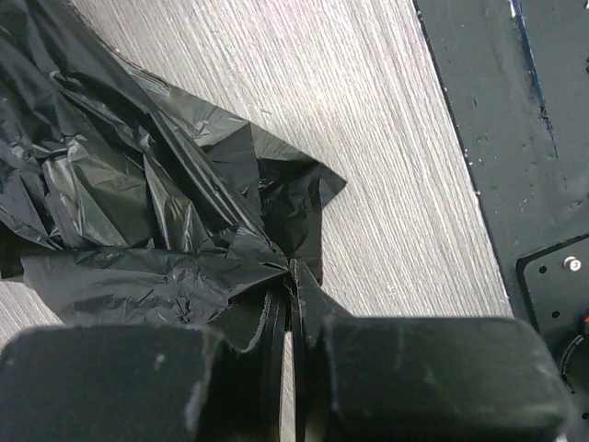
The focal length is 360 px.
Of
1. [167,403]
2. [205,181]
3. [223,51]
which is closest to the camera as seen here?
[167,403]

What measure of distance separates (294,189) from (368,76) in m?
0.10

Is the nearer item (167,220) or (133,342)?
(133,342)

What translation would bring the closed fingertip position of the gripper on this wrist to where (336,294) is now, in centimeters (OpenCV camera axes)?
(3.4, 3.6, 12.4)

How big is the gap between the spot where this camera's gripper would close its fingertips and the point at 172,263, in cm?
5.5

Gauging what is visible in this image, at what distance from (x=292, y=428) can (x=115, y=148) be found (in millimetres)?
255

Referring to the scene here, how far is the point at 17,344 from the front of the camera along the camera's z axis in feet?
0.11

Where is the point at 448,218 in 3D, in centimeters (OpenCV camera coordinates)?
(11.3, -0.3, 26.5)

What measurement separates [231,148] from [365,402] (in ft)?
0.58

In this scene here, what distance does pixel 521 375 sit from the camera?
0.104ft

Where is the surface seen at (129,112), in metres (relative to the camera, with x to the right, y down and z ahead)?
(-0.085, -0.056, 0.183)

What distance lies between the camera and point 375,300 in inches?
10.87

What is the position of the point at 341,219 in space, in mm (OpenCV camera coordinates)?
(34, -2, 261)

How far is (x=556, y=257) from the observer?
0.892 ft

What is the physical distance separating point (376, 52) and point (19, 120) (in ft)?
0.69

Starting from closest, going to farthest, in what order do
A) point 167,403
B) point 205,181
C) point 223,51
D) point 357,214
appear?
1. point 167,403
2. point 205,181
3. point 223,51
4. point 357,214

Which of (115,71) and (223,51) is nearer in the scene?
(115,71)

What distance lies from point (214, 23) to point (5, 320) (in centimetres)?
26.2

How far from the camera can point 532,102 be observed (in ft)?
0.81

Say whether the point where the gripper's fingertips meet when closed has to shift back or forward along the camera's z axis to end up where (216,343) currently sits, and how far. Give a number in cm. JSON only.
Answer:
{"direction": "back", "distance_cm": 11.3}

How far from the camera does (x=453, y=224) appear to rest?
0.27m

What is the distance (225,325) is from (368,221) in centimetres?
19.6

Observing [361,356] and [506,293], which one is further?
[506,293]

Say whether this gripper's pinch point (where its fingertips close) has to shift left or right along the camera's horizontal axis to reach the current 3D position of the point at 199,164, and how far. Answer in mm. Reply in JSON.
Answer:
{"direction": "left", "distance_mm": 44}

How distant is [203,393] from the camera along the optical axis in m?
0.03

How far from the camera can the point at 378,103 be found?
24.5 centimetres

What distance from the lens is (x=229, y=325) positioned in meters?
0.08
